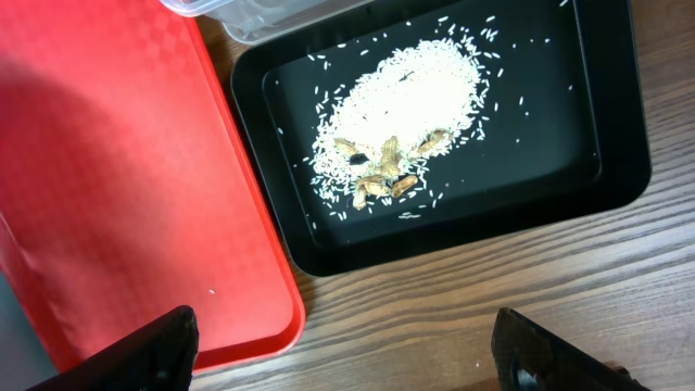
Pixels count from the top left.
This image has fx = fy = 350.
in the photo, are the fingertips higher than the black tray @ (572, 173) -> No.
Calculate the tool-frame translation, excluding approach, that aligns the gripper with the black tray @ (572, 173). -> In the tool frame, pointing the fingers straight at the black tray @ (572, 173) calls for a shift of 18.4 cm to the right and 3.0 cm down.
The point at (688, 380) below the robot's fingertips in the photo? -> Yes.
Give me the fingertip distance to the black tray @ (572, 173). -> Straight-line range from the fingertips to the black tray @ (572, 173): 26.9 cm.
